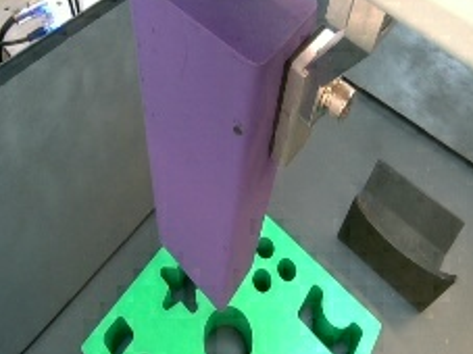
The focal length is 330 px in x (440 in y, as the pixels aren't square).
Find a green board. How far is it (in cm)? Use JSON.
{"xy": [307, 344], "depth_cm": 34.2}
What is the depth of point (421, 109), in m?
0.538
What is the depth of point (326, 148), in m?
0.532
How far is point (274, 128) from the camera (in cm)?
13.3
